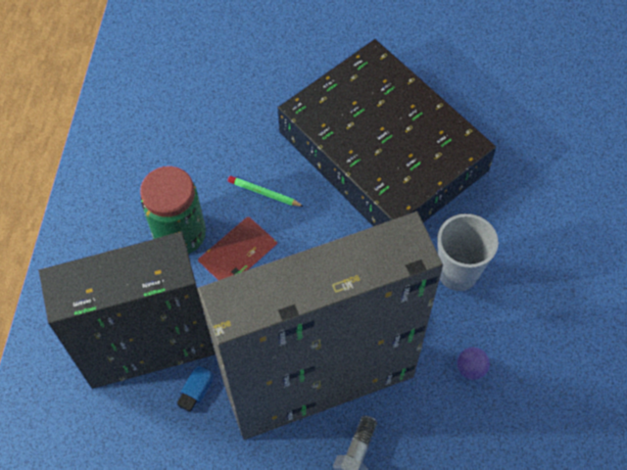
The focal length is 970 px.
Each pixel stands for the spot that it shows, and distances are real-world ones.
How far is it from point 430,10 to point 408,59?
0.297 feet

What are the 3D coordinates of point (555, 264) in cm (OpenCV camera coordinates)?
(29.0, 3.6, 116.9)

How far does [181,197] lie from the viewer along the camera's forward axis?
1.084 m

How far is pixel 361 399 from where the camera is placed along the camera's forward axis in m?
1.095

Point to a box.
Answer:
(323, 323)

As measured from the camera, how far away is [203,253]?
1180 mm

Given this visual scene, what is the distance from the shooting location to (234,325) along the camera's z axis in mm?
813

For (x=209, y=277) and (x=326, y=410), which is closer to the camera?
(x=326, y=410)

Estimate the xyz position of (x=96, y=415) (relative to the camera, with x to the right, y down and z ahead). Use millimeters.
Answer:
(-245, 205, 1087)

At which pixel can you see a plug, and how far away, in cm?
(195, 388), 108.4 cm

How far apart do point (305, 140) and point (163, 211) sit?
0.220 meters

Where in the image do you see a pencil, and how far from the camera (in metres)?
[263,191], 1.209 metres

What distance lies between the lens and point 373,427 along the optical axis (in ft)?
3.481

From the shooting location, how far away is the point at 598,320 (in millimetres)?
1136

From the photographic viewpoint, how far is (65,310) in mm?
927

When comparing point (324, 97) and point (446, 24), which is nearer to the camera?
point (324, 97)

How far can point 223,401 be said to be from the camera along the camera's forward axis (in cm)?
109.4

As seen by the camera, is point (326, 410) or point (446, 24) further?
point (446, 24)

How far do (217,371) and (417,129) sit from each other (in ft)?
1.248

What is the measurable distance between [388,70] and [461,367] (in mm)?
392
